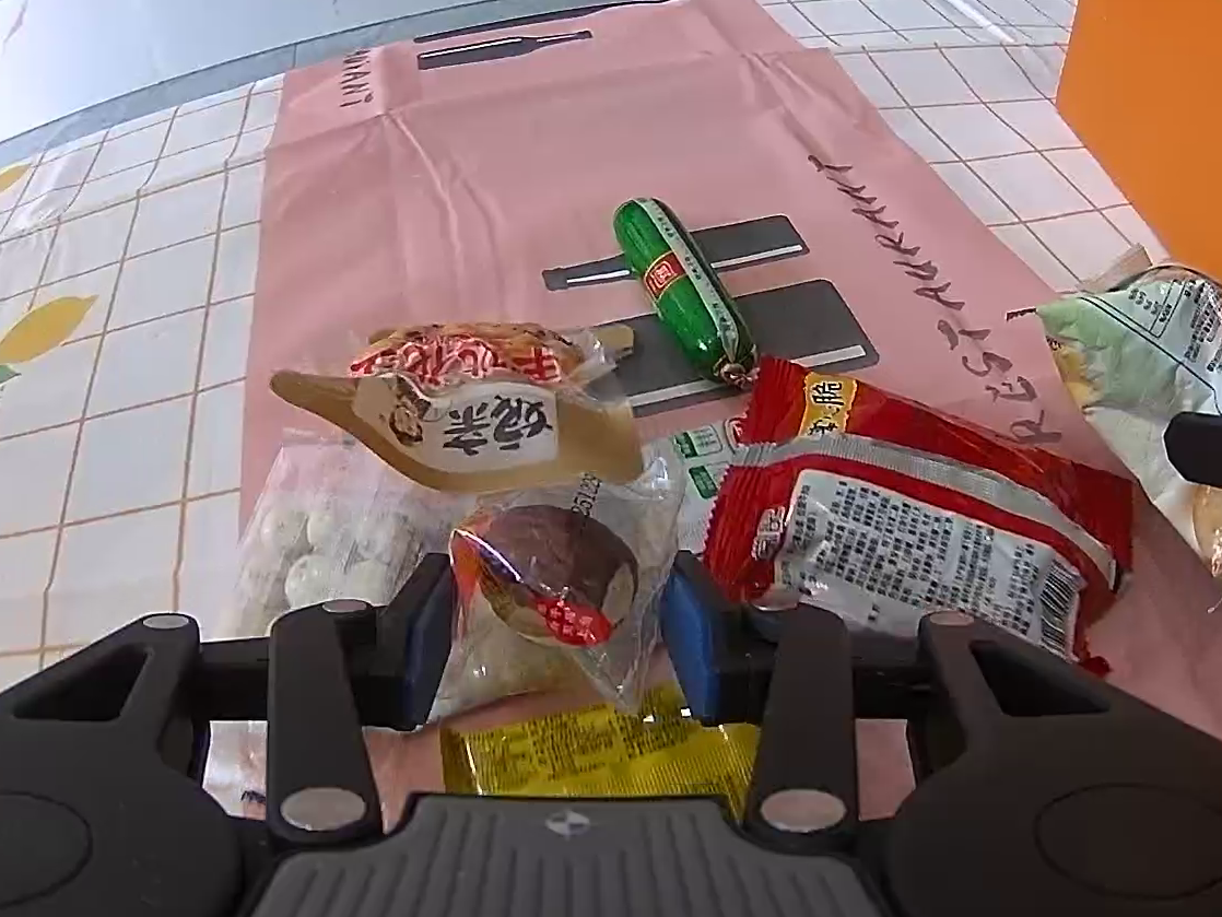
Rebuilding this photo as paper cutout layers, should the green sausage be placed in front of the round pastry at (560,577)? Answer: no
Suppose the round pastry were placed in the green sausage's spot. Would it appear smaller in the camera image than it does now? Answer: yes
Scanning this photo from top to bottom, which of the green sausage or the yellow packet at (596,750) do you reach last? Answer: the yellow packet
